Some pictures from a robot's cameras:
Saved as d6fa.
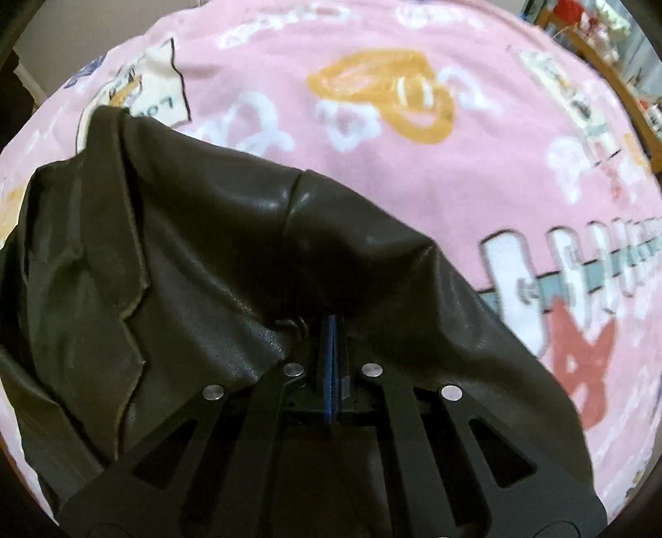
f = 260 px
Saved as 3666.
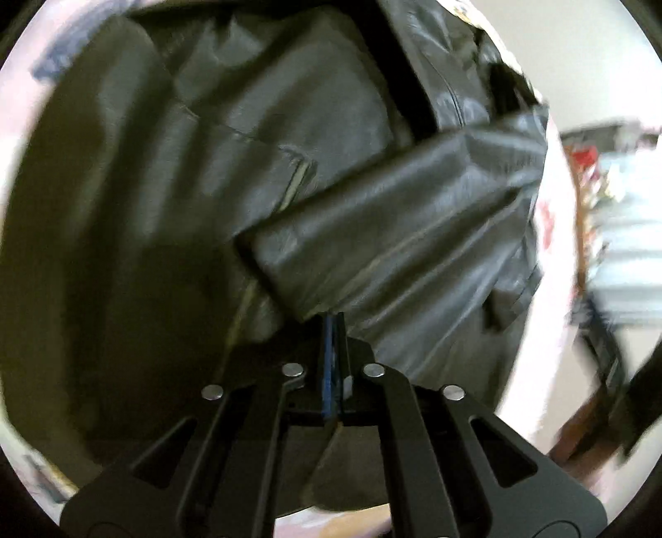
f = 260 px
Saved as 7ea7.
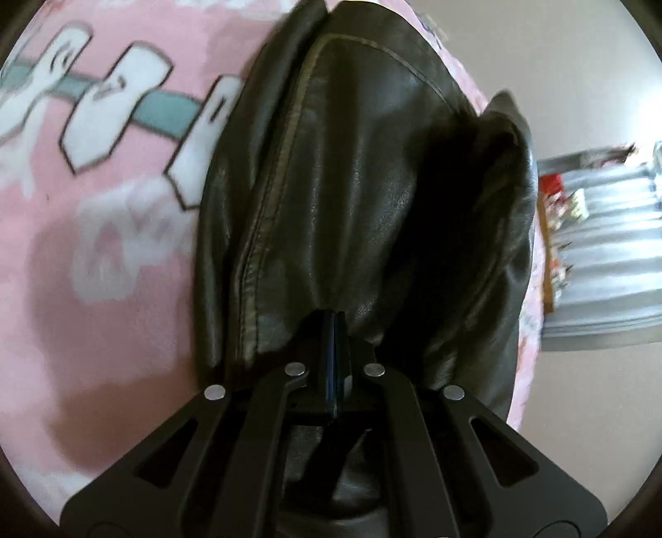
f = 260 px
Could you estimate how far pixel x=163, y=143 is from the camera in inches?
3.9
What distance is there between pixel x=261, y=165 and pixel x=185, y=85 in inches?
3.1
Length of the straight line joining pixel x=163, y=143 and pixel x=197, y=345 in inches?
3.9
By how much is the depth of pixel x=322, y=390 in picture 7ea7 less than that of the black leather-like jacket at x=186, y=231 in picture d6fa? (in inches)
2.2
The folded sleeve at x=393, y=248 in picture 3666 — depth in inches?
6.2
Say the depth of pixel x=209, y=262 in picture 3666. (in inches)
4.7
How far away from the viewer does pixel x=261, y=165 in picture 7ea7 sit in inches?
4.2
